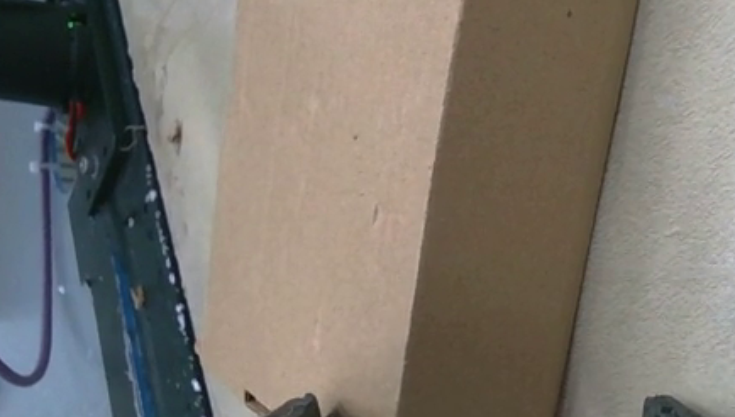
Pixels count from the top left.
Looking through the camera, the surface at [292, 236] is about 17.1 centimeters away.
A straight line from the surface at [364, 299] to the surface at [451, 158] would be 3.4 centimeters long.
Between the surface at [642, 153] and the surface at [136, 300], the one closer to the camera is the surface at [642, 153].
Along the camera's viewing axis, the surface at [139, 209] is 42.3 centimeters out.
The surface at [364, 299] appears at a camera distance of 14.6 centimeters.
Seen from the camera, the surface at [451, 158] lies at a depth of 13.3 centimeters.
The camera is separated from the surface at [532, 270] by 15.1 centimeters.
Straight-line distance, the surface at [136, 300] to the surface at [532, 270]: 30.7 centimeters.
